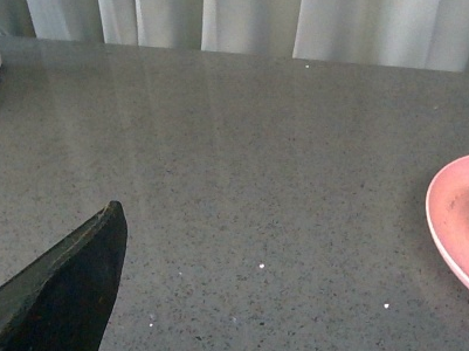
If this photo were flipped top-to-bottom, on which side of centre would the plate at (462, 190) be: right or left?
Answer: right
Which way should the camera pan to push the plate at (462, 190) further from the centre of the view, right or left?
Answer: left
